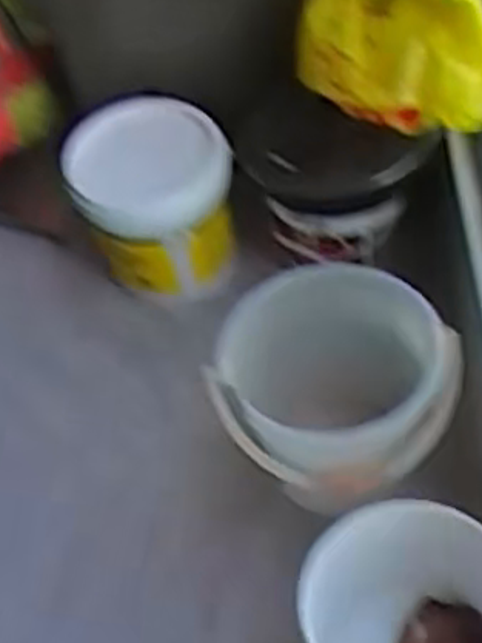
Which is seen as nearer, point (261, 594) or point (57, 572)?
point (261, 594)

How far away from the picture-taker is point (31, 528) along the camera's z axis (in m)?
1.660

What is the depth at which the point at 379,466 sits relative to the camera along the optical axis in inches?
51.92

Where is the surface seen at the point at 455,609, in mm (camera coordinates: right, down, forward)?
(288, 389, 1318)

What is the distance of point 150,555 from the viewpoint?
1559 millimetres

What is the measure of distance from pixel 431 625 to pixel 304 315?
0.458 meters

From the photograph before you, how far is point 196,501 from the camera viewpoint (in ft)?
5.079

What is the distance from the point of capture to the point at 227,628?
1440 mm

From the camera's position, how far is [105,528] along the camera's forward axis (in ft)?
5.286

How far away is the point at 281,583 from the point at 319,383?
0.294 metres

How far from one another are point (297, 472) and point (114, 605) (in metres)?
0.437

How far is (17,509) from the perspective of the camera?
167.5cm

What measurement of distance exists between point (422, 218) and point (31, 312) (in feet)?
2.261

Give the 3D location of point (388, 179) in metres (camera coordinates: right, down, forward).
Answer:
(0.224, -0.214, 1.520)

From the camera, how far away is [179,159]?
1.551 metres

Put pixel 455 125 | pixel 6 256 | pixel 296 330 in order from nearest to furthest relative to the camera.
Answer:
1. pixel 296 330
2. pixel 455 125
3. pixel 6 256

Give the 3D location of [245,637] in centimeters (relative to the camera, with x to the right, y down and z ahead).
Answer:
(0.6, 45.1, 141.7)

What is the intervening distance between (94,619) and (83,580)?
0.069 meters

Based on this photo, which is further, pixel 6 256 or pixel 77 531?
pixel 6 256

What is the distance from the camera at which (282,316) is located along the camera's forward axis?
143.0 centimetres

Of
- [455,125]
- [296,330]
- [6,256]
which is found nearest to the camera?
[296,330]

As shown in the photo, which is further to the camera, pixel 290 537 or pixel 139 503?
pixel 139 503

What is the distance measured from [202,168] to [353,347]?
0.385 metres
